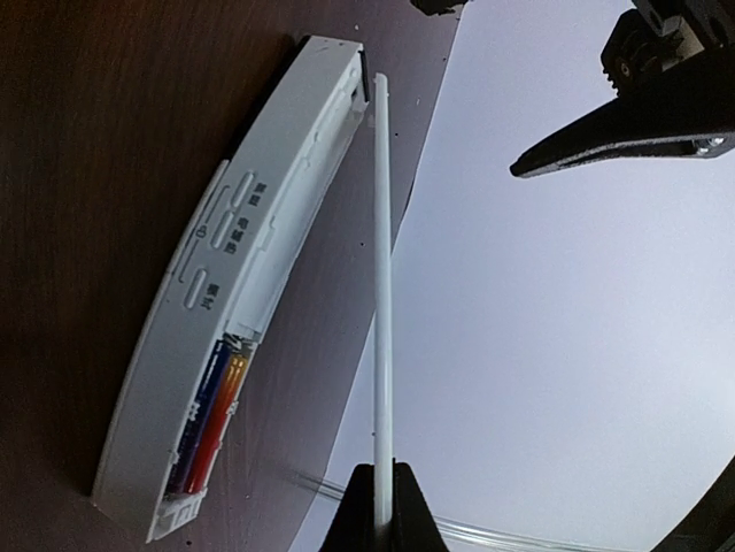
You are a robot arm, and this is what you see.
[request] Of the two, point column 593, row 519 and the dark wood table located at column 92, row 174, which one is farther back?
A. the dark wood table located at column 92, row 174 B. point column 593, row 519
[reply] B
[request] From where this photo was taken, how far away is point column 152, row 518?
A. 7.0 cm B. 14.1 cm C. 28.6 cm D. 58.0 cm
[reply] A
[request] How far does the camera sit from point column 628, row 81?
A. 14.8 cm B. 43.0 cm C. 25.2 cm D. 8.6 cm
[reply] A
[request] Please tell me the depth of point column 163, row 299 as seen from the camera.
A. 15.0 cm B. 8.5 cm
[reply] B
